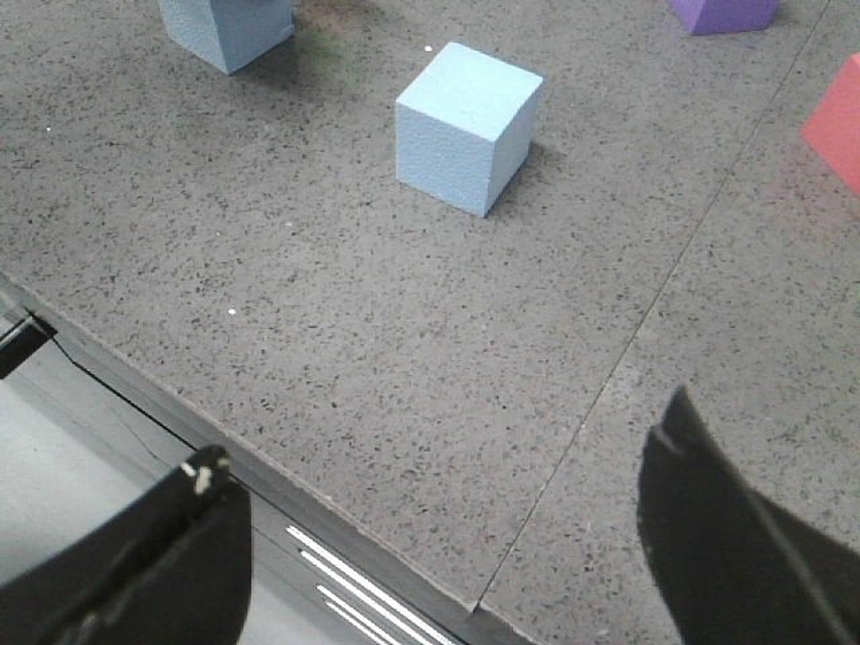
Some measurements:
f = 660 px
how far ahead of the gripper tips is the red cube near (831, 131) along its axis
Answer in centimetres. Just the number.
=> 32.5
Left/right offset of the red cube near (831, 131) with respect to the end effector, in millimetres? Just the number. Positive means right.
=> +243
